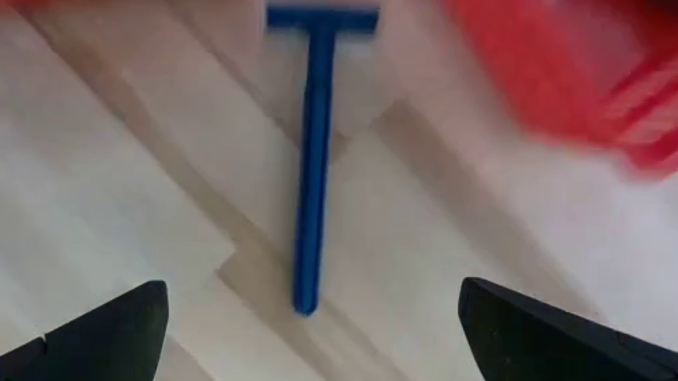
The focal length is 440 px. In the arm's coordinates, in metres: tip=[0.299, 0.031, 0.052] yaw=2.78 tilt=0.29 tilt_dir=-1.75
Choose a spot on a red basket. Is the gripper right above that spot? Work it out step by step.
Red basket: at (601, 62)
Where the gripper would land: (318, 268)
Gap right in the image ≈ 0.106 m
Gap up in the image ≈ 0.078 m
Image right, in the arm's axes = (cos(yaw), sin(yaw)) = (cos(2.78), sin(2.78)) = (-0.935, 0.354)
Image up, in the arm's axes = (-sin(yaw), cos(yaw)) = (-0.354, -0.935)
Move = gap right · image right + gap up · image up = 0.106 · (-0.935, 0.354) + 0.078 · (-0.354, -0.935) = (-0.127, -0.035) m
Target = tip + move = (0.299, 0.031) + (-0.127, -0.035) = (0.172, -0.004) m
Length of the move = √((-0.127)² + (-0.035)²) = 0.132 m
Lined up (within 0.02 m)? 0.132 ≥ 0.02, so no
